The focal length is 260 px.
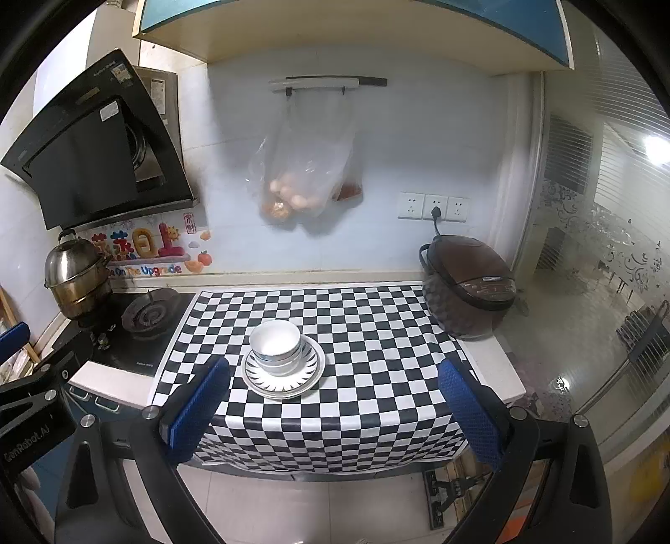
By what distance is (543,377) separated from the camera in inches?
23.04

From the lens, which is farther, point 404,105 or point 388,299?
point 388,299

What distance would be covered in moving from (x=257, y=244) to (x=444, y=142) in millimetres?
732

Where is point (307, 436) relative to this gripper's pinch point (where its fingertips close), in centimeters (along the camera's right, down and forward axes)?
(-7.2, 31.8, 40.1)

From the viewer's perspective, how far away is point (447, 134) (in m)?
0.699

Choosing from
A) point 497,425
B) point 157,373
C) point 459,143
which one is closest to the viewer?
point 497,425

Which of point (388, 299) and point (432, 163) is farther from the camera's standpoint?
point (388, 299)

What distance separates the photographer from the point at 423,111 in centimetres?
65.4

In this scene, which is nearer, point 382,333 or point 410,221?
point 382,333

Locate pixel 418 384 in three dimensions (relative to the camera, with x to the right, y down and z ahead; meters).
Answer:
(0.203, 0.256, 0.605)

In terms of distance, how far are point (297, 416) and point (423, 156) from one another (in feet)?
2.728

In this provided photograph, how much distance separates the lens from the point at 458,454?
695 millimetres

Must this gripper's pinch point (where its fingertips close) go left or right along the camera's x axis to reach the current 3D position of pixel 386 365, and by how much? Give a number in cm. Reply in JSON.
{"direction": "right", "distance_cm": 12.7}

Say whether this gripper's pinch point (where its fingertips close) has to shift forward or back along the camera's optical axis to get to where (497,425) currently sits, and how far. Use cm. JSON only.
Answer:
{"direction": "back", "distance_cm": 6.3}

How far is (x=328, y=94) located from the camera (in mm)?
620

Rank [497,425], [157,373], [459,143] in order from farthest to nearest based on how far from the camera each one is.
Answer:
[459,143], [157,373], [497,425]

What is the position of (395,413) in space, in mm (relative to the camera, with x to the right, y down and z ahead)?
(132, 299, 540)

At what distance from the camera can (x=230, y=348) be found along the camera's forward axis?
0.692 meters

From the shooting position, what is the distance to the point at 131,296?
87.0 cm

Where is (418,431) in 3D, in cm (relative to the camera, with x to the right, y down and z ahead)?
(19.8, 36.7, 55.1)

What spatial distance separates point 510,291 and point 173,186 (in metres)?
1.048

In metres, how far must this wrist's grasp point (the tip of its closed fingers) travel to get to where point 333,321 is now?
0.679

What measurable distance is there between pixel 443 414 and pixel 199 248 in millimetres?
956

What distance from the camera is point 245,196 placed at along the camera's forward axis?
786 millimetres

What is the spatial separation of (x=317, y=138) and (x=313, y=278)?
50.1 centimetres

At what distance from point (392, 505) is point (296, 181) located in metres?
1.353

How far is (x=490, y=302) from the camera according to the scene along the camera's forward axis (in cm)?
60.0
